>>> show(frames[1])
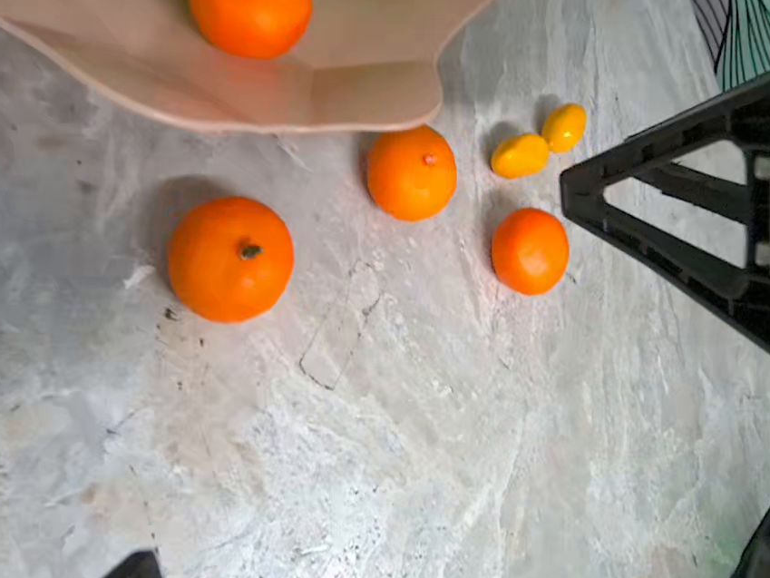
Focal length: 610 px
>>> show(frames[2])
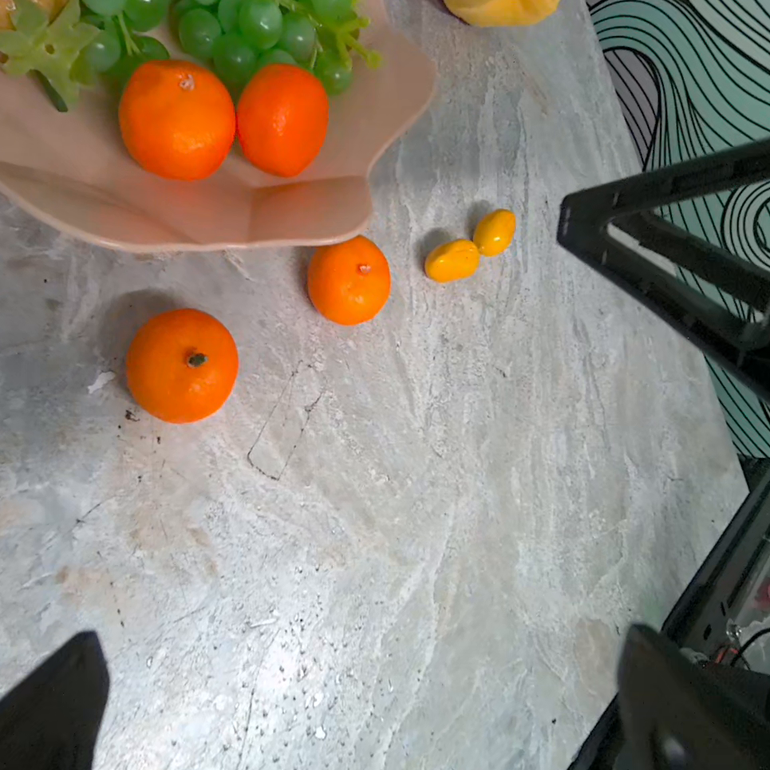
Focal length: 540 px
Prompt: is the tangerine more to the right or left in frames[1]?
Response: left

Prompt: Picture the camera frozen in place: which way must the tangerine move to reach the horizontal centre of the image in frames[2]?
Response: right

